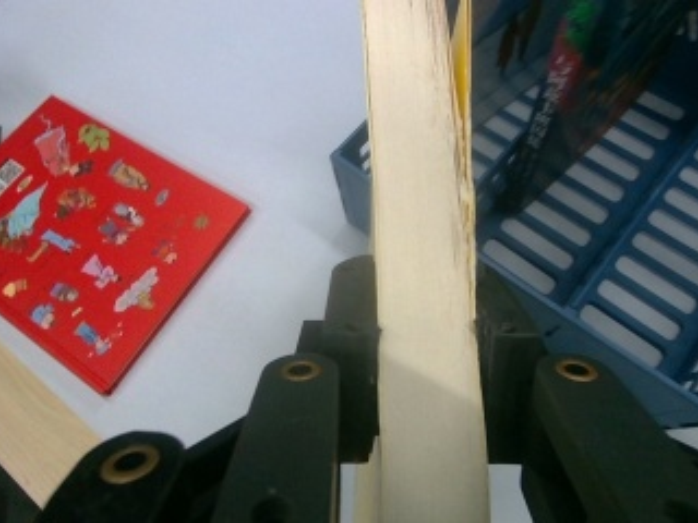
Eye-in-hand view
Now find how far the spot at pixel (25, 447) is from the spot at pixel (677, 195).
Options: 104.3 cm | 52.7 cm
52.7 cm
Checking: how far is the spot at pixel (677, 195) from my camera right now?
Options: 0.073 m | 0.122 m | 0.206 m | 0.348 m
0.348 m
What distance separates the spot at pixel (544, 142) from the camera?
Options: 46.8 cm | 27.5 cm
27.5 cm
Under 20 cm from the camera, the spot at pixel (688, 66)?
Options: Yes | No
No
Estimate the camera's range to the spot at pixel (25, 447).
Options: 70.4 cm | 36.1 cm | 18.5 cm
36.1 cm
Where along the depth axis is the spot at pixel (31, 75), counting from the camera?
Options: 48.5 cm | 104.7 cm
48.5 cm
